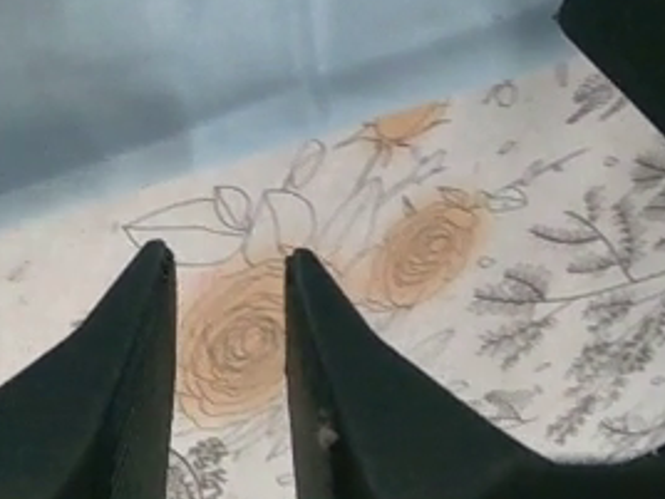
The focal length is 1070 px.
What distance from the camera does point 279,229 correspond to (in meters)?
0.200

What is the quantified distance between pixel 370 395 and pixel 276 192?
104mm

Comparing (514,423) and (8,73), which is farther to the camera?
(514,423)

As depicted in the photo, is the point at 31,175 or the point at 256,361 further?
the point at 256,361

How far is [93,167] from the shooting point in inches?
6.64

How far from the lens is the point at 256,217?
0.641ft

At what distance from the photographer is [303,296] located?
0.125 metres

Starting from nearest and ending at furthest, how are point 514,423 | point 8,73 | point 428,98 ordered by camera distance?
point 8,73
point 428,98
point 514,423

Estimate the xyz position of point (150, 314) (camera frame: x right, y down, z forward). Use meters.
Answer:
(-0.020, 0.007, 0.117)

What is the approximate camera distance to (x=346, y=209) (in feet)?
0.680

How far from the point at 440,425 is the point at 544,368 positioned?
0.199 m

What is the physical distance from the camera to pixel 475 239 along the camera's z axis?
236 mm

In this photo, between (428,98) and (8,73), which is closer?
(8,73)

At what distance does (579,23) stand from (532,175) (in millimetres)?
55

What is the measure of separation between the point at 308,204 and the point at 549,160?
62mm

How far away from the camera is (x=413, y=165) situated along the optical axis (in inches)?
8.33

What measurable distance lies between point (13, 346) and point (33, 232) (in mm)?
23

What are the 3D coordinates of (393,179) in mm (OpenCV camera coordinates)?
(11, -14, 210)

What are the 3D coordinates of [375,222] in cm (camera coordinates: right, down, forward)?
(0.8, -0.6, 21.4)

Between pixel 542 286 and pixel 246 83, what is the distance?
0.366ft

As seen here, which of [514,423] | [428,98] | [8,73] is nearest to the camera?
[8,73]

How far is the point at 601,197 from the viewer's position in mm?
254

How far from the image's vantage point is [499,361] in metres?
0.268
